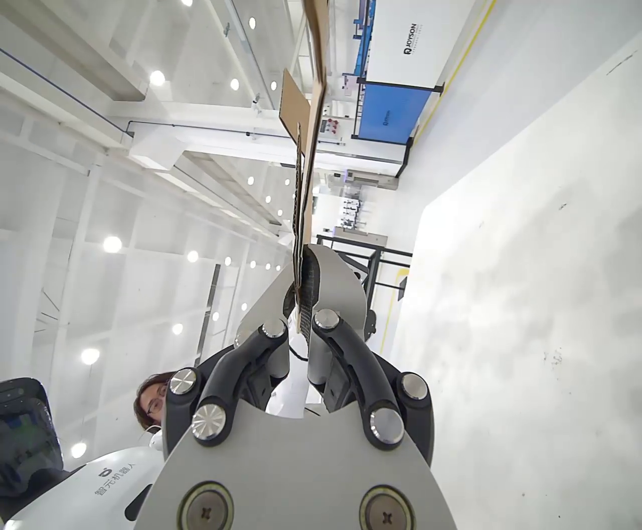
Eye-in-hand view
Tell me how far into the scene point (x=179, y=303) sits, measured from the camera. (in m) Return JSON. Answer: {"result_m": 4.32}
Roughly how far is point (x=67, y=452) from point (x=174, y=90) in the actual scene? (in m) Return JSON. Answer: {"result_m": 5.04}
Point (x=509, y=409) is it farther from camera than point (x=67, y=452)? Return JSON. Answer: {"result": false}
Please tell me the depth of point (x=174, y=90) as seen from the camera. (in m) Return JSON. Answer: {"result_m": 3.32}
